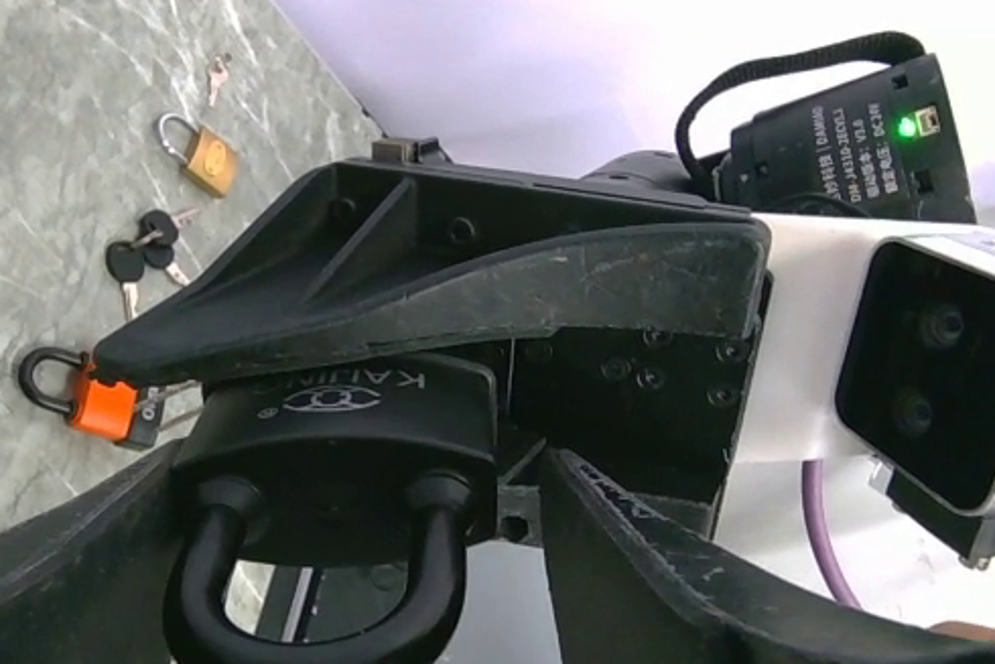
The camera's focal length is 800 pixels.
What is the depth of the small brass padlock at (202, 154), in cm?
48.2
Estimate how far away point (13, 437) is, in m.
0.378
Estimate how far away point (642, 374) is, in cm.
17.1
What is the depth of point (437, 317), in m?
0.146
